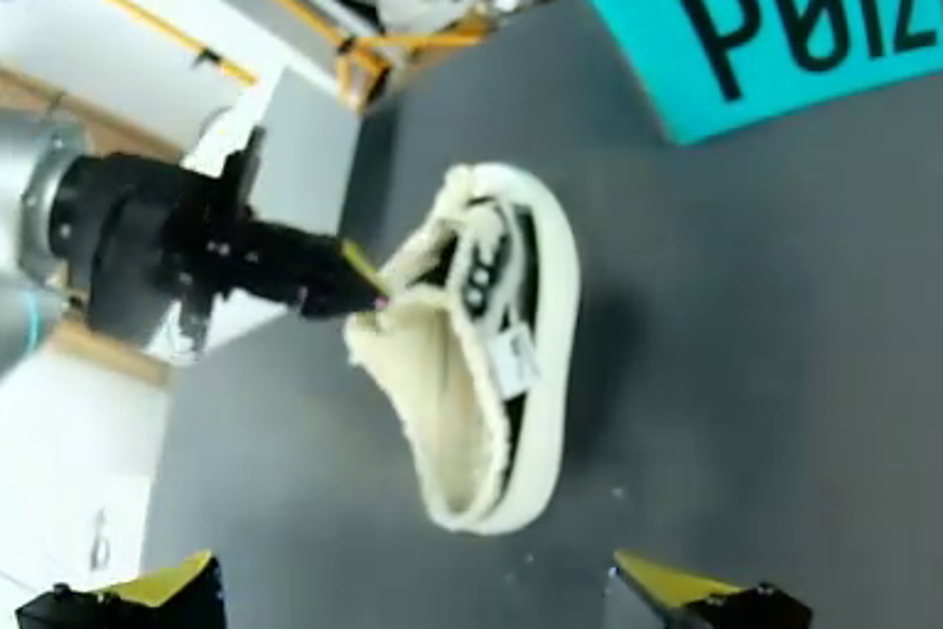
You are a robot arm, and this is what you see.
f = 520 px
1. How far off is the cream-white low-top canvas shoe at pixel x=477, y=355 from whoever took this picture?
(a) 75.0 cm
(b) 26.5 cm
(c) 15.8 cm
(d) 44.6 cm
(b) 26.5 cm
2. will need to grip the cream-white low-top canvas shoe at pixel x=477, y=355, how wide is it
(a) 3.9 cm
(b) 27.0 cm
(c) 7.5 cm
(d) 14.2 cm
(d) 14.2 cm
